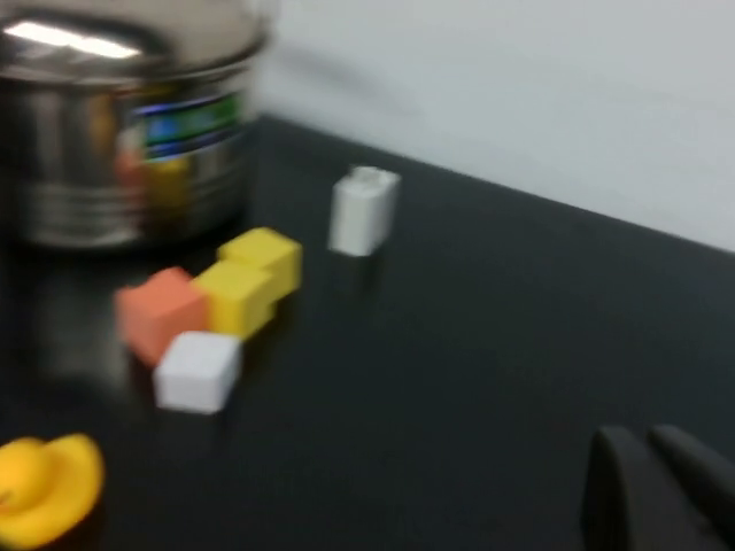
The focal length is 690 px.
How far do you reckon the point at (673, 117) is from the point at (193, 204)?
(A) 23 centimetres
(B) 124 centimetres
(C) 40 centimetres
(D) 70 centimetres
-> C
whether the pot at (128, 138) is farther from the viewer than the point at (358, 122)
(A) No
(B) Yes
-> A
Checking: how far is the point at (478, 85) from my camera right now?
(A) 65 centimetres
(B) 111 centimetres
-> A
Tell me which of the point at (133, 132) and the point at (673, 117) is more distant from the lens.
(A) the point at (673, 117)
(B) the point at (133, 132)
-> A
For the log: distance between the point at (358, 122) and the pot at (128, 138)?
(A) 32 centimetres
(B) 161 centimetres
(C) 54 centimetres
(D) 93 centimetres
-> A
Out of the point at (193, 204) and the point at (589, 127), which one is the farther away?
(A) the point at (193, 204)
(B) the point at (589, 127)
-> B
